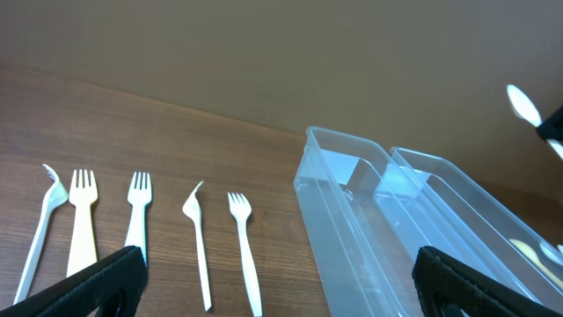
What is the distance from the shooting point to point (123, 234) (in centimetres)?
29.1

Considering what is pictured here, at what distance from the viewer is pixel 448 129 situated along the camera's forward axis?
2.269 ft

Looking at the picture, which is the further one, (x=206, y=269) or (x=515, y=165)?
(x=515, y=165)

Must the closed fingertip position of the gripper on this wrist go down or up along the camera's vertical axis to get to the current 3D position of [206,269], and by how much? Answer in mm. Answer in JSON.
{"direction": "down", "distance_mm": 77}

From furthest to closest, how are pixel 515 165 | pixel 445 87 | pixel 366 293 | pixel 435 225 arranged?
pixel 515 165
pixel 445 87
pixel 435 225
pixel 366 293

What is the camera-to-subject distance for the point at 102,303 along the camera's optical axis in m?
0.07

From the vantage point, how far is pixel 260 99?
0.61 meters

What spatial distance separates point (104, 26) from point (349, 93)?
1.602 ft

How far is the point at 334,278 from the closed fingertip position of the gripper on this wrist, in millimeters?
223

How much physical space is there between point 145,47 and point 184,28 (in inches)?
3.29

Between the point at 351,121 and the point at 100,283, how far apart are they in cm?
63.0

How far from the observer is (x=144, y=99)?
1.848 ft

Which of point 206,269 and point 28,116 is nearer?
point 206,269

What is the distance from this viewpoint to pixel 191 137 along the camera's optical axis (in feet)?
1.64

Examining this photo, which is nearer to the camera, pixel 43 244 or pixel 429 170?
pixel 43 244

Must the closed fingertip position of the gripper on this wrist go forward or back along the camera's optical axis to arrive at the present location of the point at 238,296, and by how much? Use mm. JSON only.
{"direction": "forward", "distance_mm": 180}

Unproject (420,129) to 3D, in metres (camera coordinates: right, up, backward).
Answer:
(0.333, 0.073, -0.684)

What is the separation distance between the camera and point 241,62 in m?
0.56

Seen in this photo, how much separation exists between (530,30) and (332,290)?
2.205ft

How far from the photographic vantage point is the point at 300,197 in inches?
16.97

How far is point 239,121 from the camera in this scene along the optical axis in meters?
0.62

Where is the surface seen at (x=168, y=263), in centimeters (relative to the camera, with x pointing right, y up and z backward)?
(-11.2, -10.3, -28.1)

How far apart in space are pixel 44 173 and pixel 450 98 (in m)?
0.75

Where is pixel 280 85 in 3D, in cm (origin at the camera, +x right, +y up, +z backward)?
(-0.3, 15.3, -59.5)

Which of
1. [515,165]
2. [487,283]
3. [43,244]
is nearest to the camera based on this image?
[487,283]

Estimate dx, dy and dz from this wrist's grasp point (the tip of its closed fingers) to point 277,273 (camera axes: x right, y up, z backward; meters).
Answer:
(-0.004, -0.091, -0.216)

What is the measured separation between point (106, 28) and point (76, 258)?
0.43 meters
